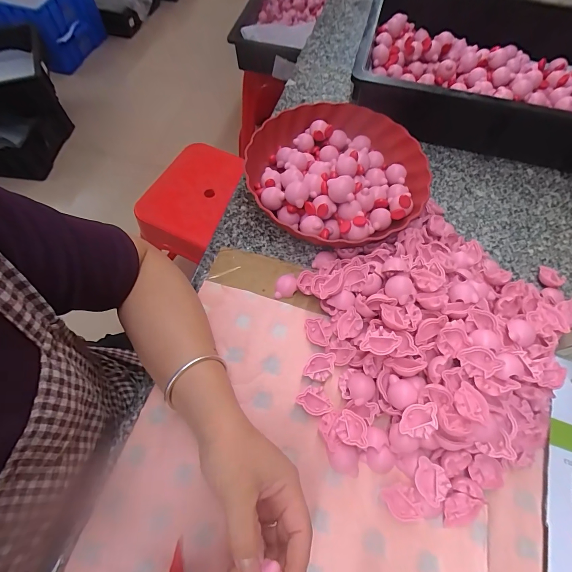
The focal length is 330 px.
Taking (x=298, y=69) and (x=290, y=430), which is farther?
(x=298, y=69)

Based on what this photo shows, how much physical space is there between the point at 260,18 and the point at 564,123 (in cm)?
97.9

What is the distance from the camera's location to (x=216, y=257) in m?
0.42

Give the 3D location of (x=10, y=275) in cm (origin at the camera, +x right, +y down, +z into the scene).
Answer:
(-17.3, -0.6, 20.8)

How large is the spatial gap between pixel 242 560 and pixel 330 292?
9.58 inches

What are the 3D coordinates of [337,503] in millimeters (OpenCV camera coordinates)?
(48, 203, 309)

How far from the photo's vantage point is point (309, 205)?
1.311ft

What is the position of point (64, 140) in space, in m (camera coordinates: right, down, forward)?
(-0.926, -0.607, 1.383)

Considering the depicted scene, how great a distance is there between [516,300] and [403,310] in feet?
0.41

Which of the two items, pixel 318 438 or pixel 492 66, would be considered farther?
pixel 492 66

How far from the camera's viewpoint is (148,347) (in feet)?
1.07

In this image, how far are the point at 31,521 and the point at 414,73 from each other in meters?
0.73

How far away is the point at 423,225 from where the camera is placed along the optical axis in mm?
438

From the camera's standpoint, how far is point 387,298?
0.34 m

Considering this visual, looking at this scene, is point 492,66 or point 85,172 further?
point 85,172

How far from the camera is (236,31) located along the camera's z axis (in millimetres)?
897

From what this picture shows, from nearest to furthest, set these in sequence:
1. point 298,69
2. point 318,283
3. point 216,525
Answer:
1. point 216,525
2. point 318,283
3. point 298,69

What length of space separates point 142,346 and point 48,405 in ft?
0.32

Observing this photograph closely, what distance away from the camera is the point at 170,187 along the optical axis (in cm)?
76.1

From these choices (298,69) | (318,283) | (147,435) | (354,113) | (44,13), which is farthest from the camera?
(44,13)

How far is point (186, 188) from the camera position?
0.77 metres

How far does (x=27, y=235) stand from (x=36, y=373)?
98 millimetres

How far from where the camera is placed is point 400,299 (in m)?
0.34
